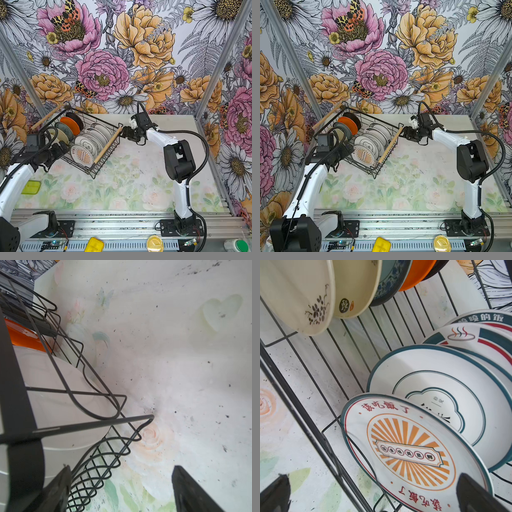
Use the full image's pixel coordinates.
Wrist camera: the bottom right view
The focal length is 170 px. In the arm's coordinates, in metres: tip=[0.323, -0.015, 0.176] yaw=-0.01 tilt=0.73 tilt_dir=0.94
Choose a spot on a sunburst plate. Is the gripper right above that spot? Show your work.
Sunburst plate: at (408, 452)
Going straight down, the gripper lands at: (318, 439)
Gap right in the picture ≈ 0.083 m
Gap up in the picture ≈ -0.007 m
Picture right, in the arm's axes = (cos(yaw), sin(yaw)) = (cos(-0.01), sin(-0.01)) = (1.000, -0.010)
Picture up, in the arm's axes = (-sin(yaw), cos(yaw)) = (0.010, 1.000)
Move = gap right * picture right + gap up * picture up = 0.083 * (1.000, -0.010) + (-0.007) * (0.010, 1.000) = (0.083, -0.008) m
New position = tip + move = (0.323, -0.015) + (0.083, -0.008) = (0.406, -0.023) m
Length of the move = sqrt(0.083^2 + (-0.008)^2) = 0.083 m
Lined up (within 0.02 m)? 0.083 >= 0.02, so no
